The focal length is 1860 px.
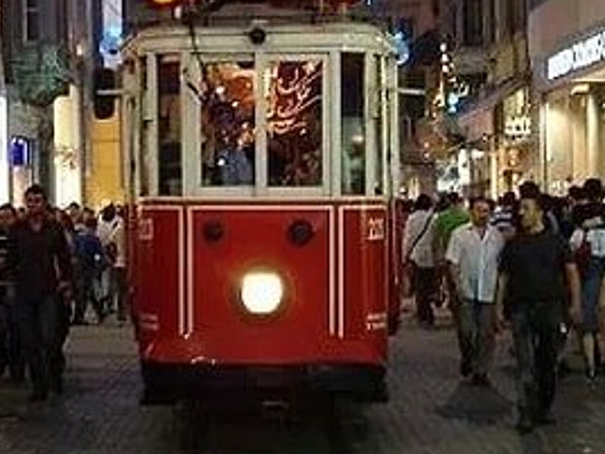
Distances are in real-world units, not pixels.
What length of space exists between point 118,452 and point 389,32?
380cm

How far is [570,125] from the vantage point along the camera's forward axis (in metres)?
40.8

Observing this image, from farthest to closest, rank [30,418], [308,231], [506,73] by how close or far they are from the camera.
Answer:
[506,73] > [30,418] > [308,231]

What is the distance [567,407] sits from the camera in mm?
15793

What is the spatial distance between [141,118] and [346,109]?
1492 mm

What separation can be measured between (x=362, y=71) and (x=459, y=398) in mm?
4489

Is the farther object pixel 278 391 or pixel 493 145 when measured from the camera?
pixel 493 145

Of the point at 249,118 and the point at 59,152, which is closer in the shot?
the point at 249,118

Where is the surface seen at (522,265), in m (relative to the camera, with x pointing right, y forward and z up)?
(1.67, 14.25, -0.29)

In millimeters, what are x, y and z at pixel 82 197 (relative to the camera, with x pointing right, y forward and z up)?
(-7278, 61409, 967)

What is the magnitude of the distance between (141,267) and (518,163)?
111 feet

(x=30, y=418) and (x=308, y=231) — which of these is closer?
(x=308, y=231)

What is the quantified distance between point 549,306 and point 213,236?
286cm

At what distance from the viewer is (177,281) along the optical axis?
1292 cm

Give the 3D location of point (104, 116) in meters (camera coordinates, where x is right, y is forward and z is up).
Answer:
(-1.58, 14.87, 0.89)

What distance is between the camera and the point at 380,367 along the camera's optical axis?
509 inches

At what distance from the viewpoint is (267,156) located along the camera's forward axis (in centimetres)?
1310

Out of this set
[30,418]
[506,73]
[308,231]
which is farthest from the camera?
[506,73]

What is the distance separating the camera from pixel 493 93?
49.9 metres

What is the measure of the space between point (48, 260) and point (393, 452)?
4771 mm

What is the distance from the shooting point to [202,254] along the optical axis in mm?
12945

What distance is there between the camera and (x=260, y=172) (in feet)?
42.9

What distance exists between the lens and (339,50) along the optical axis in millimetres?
13199
